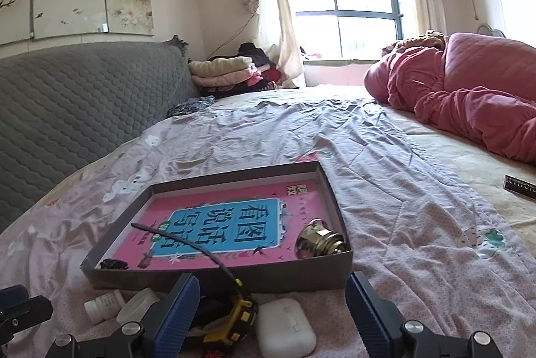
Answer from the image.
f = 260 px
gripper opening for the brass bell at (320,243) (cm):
4.0
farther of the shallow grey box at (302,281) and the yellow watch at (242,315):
shallow grey box
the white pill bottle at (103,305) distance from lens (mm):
209
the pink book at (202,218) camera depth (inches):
13.8
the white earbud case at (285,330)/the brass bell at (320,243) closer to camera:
white earbud case
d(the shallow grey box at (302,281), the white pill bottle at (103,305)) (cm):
20.8
